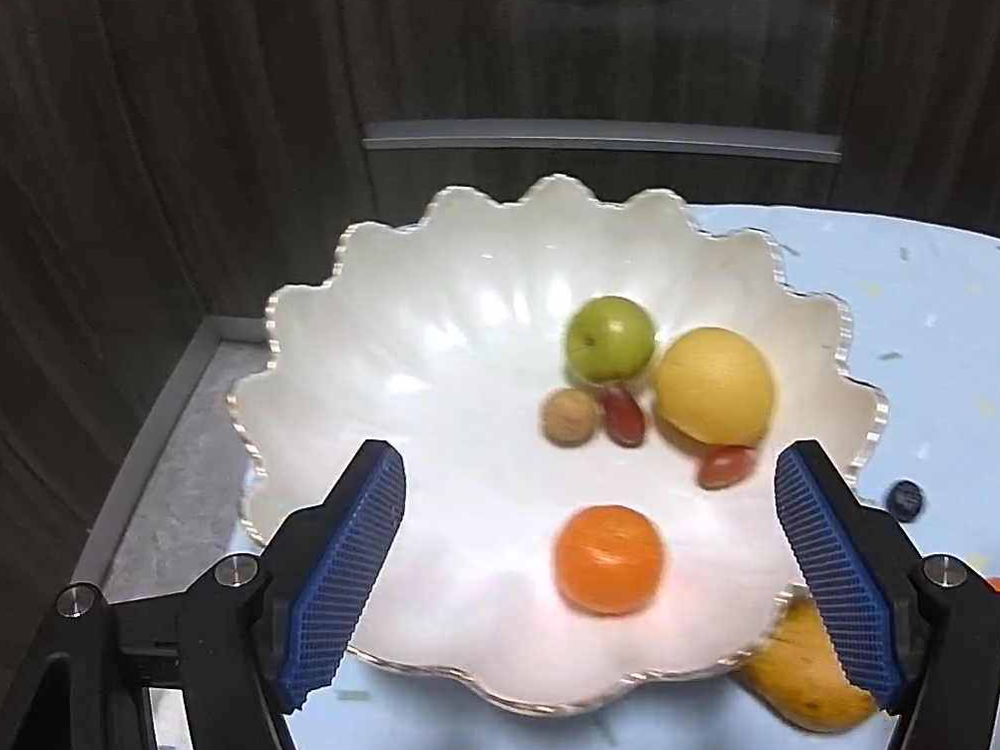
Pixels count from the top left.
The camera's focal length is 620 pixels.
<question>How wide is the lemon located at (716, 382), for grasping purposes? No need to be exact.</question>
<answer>approx. 6 centimetres</answer>
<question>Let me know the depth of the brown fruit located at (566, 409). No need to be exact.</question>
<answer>approx. 29 centimetres</answer>
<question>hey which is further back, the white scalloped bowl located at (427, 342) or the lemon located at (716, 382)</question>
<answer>the white scalloped bowl</answer>
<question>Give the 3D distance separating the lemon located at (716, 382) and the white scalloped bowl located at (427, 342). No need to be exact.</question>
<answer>approx. 16 centimetres</answer>
